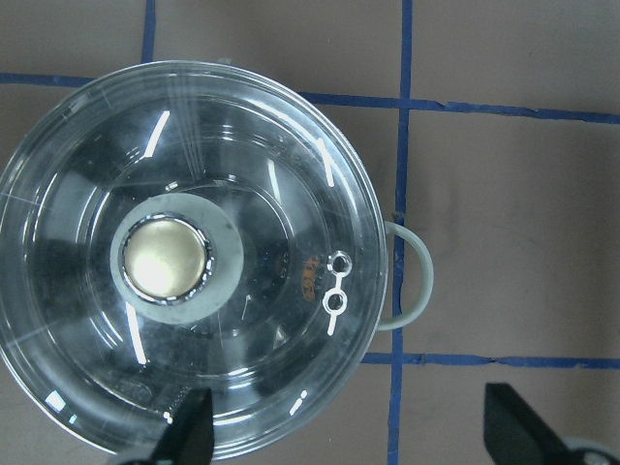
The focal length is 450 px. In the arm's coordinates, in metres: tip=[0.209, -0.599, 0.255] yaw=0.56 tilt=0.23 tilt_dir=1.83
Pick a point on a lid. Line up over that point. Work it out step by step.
Lid: pixel (192, 241)
Going straight down, the gripper lands at: (317, 344)
Error right in the picture ~ -0.065 m
Error up in the picture ~ 0.061 m
Picture right, in the arm's axes = (cos(yaw), sin(yaw)) = (cos(0.56), sin(0.56)) = (0.847, 0.531)
Picture up, in the arm's axes = (-sin(yaw), cos(yaw)) = (-0.531, 0.847)
Move = error right * picture right + error up * picture up = -0.065 * (0.847, 0.531) + 0.061 * (-0.531, 0.847) = (-0.087, 0.017) m
New position = tip + move = (0.209, -0.599) + (-0.087, 0.017) = (0.122, -0.582) m
Length of the move = sqrt((-0.087)**2 + 0.017**2) = 0.089 m
Lined up to begin with (within 0.02 m)? 0.089 >= 0.02, so no
